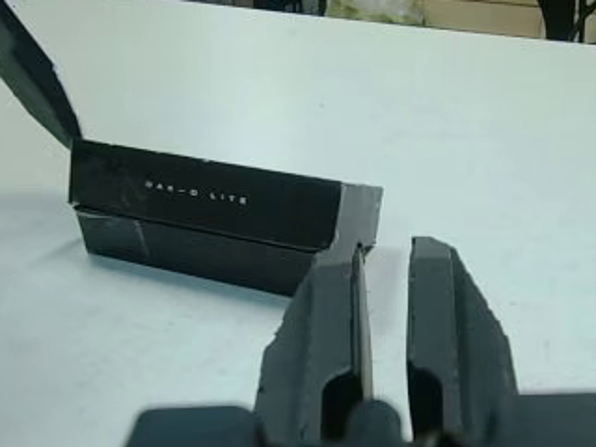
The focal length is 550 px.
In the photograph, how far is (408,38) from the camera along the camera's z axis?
64.5cm

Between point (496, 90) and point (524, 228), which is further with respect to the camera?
point (496, 90)

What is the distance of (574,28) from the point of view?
2119 mm

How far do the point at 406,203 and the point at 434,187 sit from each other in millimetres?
27

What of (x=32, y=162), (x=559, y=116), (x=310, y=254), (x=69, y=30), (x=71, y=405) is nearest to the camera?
(x=71, y=405)

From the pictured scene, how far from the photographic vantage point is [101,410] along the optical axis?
0.569ft

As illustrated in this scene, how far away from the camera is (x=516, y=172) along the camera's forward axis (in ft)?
1.038

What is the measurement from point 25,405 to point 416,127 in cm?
29.3

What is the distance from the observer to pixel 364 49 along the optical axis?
595 millimetres

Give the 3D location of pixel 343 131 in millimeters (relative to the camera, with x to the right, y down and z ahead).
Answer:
(31, -62, 381)

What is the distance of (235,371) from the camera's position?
0.605 ft

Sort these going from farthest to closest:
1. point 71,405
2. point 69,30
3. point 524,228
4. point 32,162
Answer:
point 69,30 → point 32,162 → point 524,228 → point 71,405

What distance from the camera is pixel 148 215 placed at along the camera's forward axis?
0.233 meters

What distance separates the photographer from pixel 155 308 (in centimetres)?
21.8

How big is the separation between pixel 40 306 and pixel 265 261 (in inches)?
3.33

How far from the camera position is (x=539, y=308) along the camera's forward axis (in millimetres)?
203

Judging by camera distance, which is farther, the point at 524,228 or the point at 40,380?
the point at 524,228

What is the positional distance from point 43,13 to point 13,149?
48.9 cm

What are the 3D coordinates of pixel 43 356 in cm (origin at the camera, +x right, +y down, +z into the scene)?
(-8.4, 4.5, 19.7)

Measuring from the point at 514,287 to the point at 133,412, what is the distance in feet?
0.486

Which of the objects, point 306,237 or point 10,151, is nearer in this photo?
point 306,237

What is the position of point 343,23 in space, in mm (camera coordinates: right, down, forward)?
(60, -252, 726)

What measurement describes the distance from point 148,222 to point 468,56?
0.445m
